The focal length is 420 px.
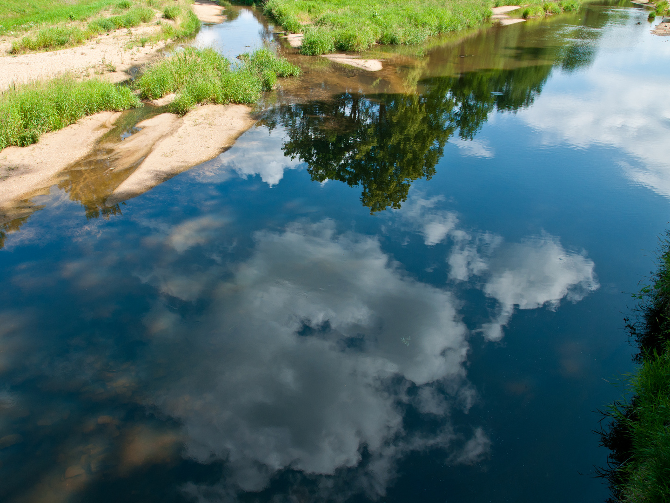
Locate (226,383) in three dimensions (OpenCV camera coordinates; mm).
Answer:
(-1426, 1736, 5435)

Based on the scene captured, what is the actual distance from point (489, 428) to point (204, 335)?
4011mm

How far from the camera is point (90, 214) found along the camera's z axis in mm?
8788

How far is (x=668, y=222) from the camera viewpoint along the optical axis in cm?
888

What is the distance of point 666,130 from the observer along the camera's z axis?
13.2m

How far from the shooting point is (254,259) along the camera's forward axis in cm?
761

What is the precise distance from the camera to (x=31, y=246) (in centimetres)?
780

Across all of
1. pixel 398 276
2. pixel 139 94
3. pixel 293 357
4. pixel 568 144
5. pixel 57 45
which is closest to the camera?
pixel 293 357

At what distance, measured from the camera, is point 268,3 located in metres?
33.8

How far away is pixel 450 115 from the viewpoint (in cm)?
1448

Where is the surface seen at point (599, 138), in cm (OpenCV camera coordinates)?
(803, -342, 1285)

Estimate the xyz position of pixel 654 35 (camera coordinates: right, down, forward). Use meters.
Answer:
(20.36, -13.76, 27.14)

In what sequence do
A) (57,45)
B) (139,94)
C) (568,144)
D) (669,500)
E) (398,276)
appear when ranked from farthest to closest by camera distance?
1. (57,45)
2. (139,94)
3. (568,144)
4. (398,276)
5. (669,500)

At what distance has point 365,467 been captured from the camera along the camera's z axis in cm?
461

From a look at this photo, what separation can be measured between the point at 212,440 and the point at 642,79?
22.0 m

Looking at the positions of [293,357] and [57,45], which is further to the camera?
[57,45]

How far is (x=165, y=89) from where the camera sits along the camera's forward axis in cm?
1493

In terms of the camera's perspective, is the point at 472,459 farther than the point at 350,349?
No

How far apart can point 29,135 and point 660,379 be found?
1419cm

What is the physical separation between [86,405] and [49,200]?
6.08 meters

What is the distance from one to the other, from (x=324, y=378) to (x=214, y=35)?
1077 inches

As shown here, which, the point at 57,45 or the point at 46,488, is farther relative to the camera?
the point at 57,45

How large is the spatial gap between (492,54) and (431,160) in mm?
15133
